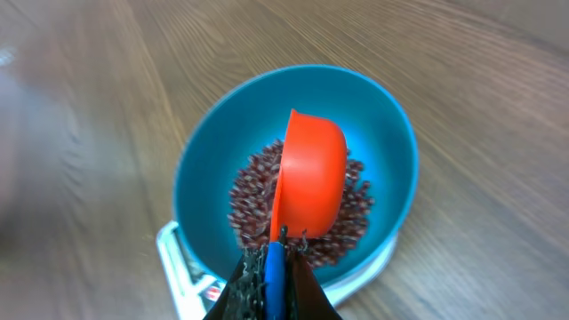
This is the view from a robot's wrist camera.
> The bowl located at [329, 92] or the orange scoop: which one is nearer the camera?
orange scoop
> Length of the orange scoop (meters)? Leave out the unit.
0.055
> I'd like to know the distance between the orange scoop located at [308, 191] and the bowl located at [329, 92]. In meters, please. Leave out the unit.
0.135
